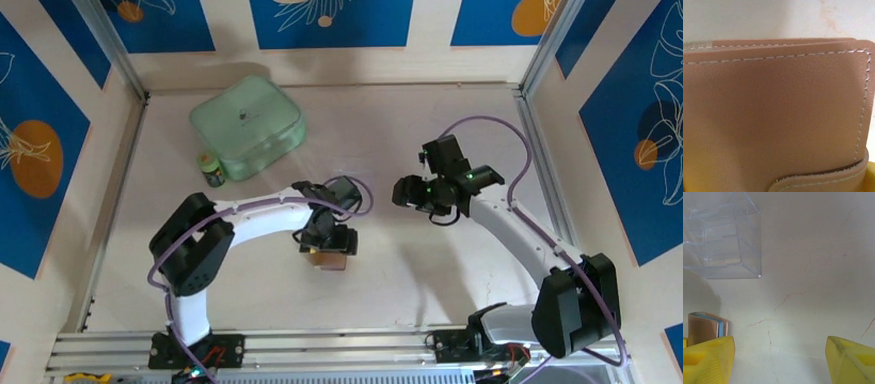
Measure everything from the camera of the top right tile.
What left-right and up-down translation of the end effector aligns it with the tan card holder located at (764, 117), leaving depth alone?
(1) left by 0.003 meters; down by 0.037 meters
(2) left by 0.003 meters; up by 0.037 meters
Answer:
2
Checking: how far is the tan card holder located at (764, 117) from my camera right now?
(1) 0.159 meters
(2) 0.066 meters
(3) 0.102 meters
Answer:
2
